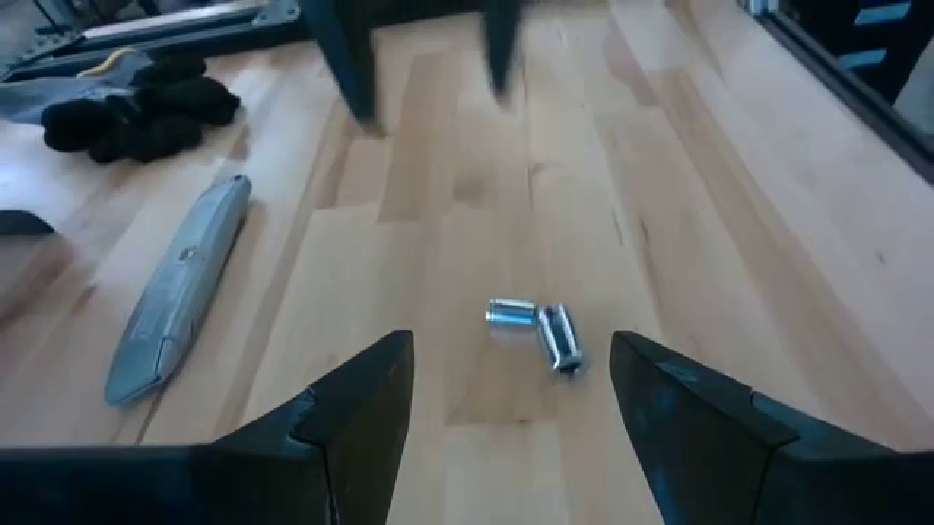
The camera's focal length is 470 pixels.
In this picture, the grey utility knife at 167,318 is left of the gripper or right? left
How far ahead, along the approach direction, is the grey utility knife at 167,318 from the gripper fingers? About 0.105 m along the axis.
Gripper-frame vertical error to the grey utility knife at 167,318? It's 0.044 m down.
